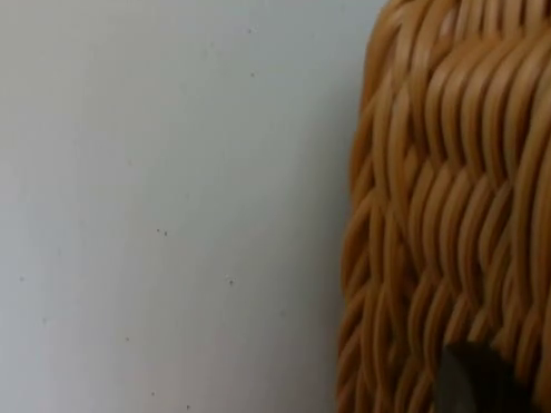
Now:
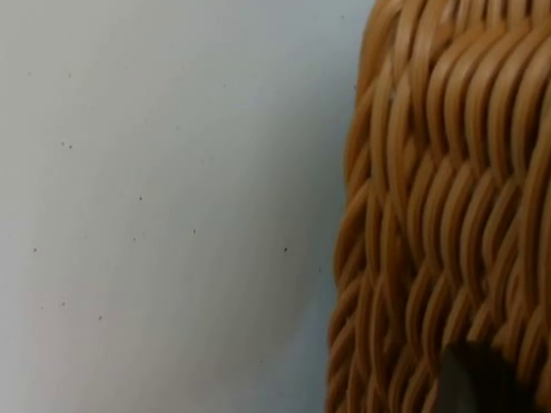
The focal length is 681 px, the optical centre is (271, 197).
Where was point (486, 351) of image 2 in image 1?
on the gripper
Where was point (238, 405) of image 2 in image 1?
out of view
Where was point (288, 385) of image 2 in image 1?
out of view
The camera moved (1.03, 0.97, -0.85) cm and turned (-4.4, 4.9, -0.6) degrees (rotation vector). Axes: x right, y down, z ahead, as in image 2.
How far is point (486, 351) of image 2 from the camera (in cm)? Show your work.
In image 1: it moves with the camera, so can't triangulate
Estimated depth ≈ 11.1 cm
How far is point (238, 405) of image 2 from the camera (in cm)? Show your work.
In image 1: out of view, so can't triangulate
Estimated depth ≈ 28.3 cm
